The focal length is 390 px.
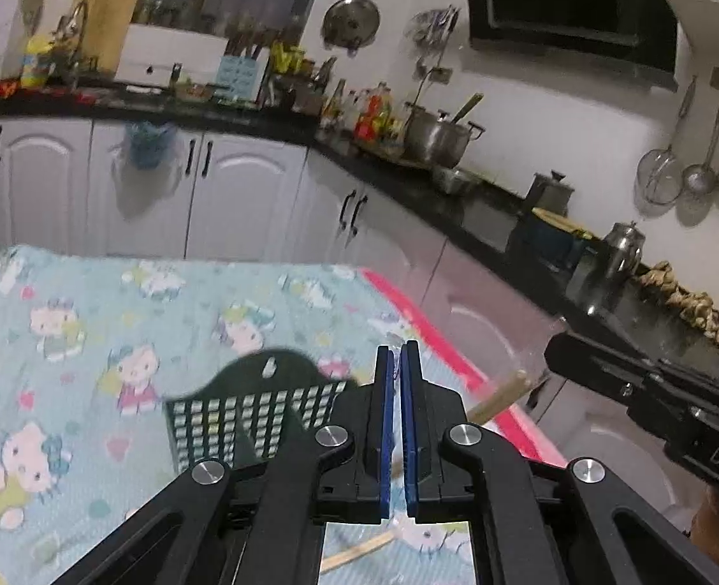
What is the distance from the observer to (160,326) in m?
0.504

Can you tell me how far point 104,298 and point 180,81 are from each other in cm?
132.9

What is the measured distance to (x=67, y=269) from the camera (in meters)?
0.521

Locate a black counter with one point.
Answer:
(455, 205)

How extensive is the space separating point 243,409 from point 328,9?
1971 millimetres

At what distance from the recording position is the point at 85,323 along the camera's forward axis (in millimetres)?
447

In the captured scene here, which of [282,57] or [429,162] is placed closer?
[429,162]

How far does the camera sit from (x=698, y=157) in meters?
0.722

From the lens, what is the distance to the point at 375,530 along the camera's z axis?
1.109 ft

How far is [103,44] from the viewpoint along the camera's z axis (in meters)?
1.185

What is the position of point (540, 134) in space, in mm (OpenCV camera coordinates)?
(628, -548, 1191)

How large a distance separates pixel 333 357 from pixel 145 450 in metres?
0.302

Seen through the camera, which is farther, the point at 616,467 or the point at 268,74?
the point at 268,74

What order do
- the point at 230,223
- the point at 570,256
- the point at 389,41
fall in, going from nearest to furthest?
the point at 570,256
the point at 230,223
the point at 389,41

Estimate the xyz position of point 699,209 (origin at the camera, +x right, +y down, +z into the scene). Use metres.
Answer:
(0.914, -0.209, 0.747)

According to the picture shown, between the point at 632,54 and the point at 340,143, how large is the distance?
1.065 m

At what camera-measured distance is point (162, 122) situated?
1.115 m

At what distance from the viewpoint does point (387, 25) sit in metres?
1.739

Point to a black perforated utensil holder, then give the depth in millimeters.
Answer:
(258, 408), 316 millimeters
